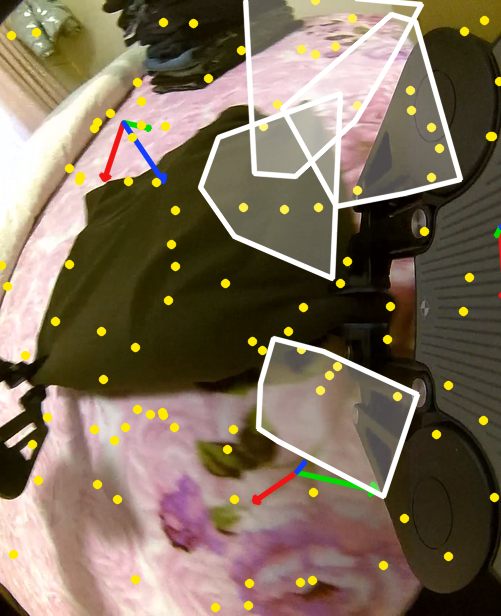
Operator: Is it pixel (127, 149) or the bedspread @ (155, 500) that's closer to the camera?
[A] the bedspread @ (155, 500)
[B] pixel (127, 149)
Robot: [A]
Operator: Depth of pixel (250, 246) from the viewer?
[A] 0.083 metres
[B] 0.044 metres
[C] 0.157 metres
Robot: [C]
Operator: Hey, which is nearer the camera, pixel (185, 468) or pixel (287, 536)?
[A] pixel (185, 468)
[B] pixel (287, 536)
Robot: [B]
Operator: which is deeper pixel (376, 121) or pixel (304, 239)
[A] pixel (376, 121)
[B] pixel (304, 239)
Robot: [A]
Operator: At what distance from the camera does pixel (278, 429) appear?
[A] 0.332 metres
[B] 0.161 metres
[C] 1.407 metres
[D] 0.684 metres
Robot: [B]
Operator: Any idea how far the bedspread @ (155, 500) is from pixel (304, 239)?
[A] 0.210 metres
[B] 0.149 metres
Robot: [A]
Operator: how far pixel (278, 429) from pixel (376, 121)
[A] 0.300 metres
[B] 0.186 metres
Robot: [A]
